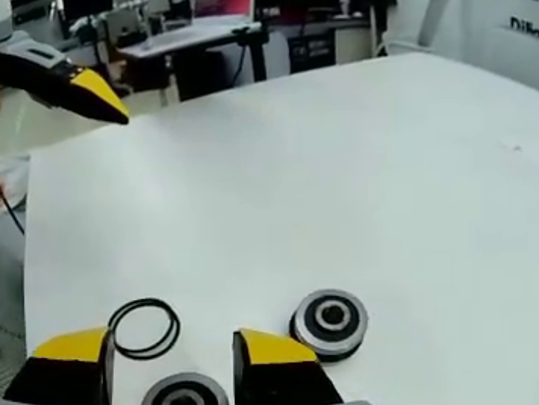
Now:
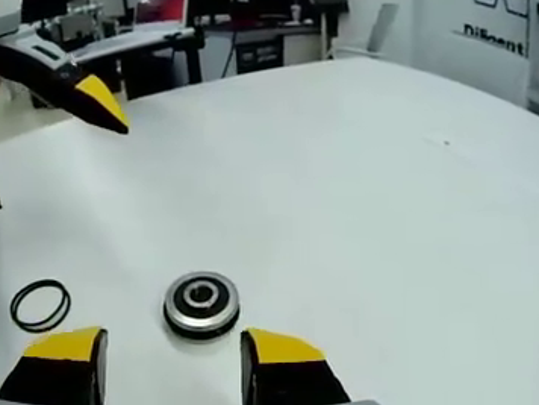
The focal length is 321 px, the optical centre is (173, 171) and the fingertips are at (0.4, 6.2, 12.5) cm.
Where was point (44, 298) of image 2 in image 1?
[150, 320]
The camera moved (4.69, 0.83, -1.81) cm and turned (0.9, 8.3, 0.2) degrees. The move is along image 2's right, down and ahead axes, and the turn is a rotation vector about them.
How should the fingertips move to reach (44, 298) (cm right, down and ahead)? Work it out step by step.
In image 1: (150, 320)
Lens distortion: too large to triangulate
Estimated depth: about 19.9 cm
Right of the camera: about -9.0 cm
Down from the camera: about 8.8 cm
Offset = (right, down, depth) - fingertips = (-9.0, 8.8, 19.9) - (0.4, 6.2, 12.5) = (-9.4, 2.6, 7.4) cm
Is that point where the fingertips would close? no
